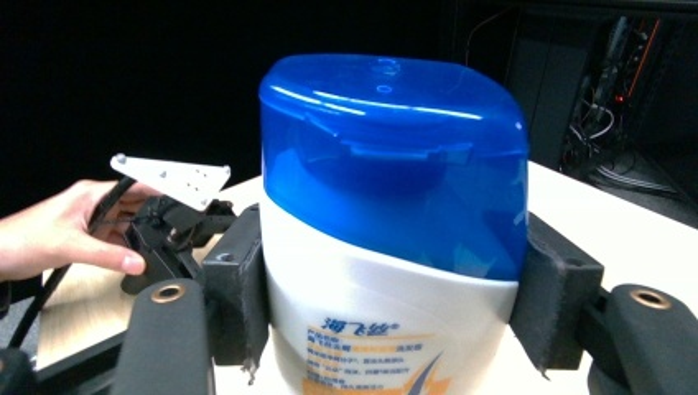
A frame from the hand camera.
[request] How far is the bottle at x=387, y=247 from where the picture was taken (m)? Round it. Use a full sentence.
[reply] The camera is separated from the bottle at x=387, y=247 by 0.06 m.
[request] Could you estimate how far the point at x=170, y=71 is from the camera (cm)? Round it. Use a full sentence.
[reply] The depth of the point at x=170, y=71 is 79 cm.
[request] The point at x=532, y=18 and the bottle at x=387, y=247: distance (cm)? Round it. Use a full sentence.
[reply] Going straight from the point at x=532, y=18 to the bottle at x=387, y=247 covers 131 cm.
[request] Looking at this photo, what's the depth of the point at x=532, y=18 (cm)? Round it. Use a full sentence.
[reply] From where the picture was taken, the point at x=532, y=18 is about 110 cm away.
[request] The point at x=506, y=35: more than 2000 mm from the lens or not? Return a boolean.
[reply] false
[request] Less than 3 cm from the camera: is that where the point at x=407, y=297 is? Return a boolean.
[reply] false
